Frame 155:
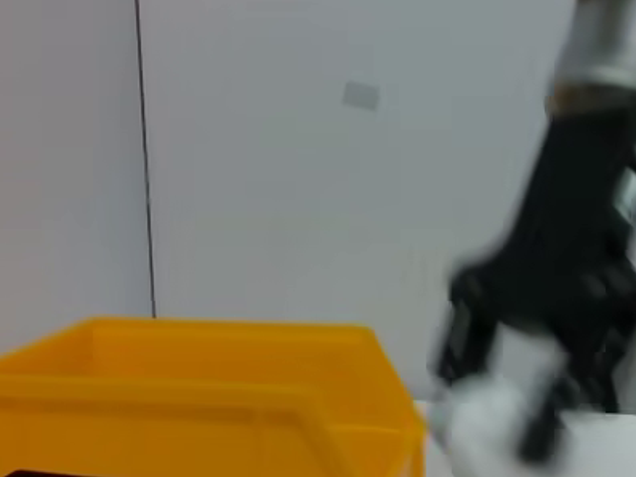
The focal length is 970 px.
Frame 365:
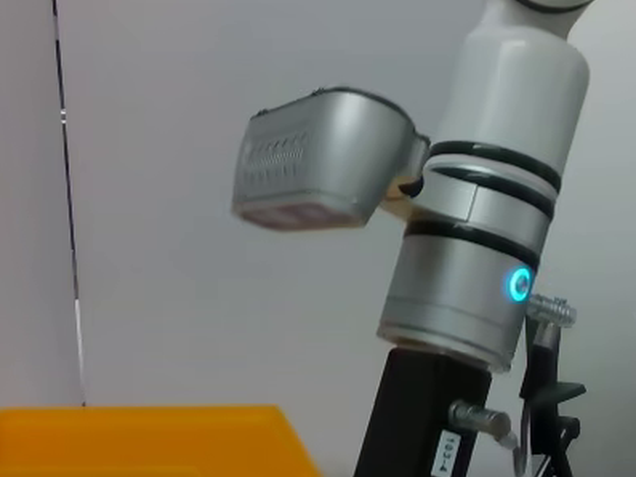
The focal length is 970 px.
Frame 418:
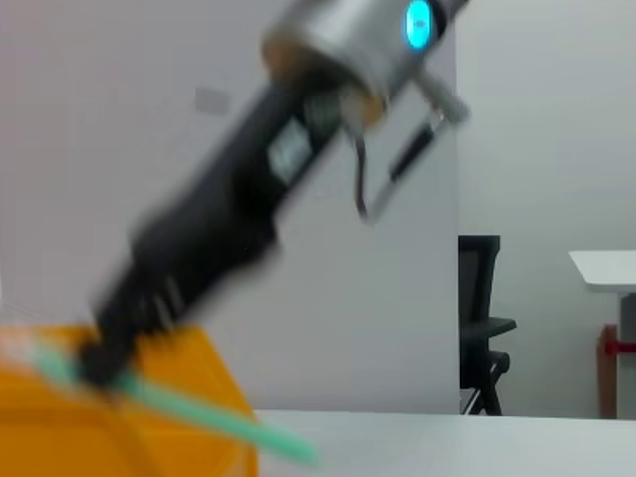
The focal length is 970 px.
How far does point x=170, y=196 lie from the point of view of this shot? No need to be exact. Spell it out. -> Eighty-five centimetres
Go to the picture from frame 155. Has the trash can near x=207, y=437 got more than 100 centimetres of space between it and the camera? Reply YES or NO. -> NO
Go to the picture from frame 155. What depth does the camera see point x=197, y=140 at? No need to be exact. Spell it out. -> Eighty-nine centimetres
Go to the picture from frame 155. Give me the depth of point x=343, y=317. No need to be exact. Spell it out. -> Eighty-seven centimetres
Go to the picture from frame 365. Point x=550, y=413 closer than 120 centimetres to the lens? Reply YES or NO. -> NO
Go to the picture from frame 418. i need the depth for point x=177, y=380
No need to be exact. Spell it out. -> Fifty-six centimetres
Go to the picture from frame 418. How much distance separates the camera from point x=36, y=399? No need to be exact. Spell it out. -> Forty-three centimetres
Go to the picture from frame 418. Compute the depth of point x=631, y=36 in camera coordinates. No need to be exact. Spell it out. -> Two hundred fifty centimetres
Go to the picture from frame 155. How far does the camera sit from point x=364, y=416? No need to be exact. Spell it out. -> Fifty-eight centimetres
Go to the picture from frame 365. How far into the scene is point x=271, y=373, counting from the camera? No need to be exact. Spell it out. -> Eighty-seven centimetres
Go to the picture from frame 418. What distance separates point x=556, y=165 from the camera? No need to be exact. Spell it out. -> Two hundred fifty-six centimetres
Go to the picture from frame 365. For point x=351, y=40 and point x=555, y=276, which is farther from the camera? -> Point x=555, y=276
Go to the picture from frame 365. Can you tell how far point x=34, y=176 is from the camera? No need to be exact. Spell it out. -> Eighty-five centimetres
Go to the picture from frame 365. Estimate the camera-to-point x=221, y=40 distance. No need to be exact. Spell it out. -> Eighty-seven centimetres
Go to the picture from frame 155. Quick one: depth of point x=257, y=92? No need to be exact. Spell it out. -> Eighty-seven centimetres
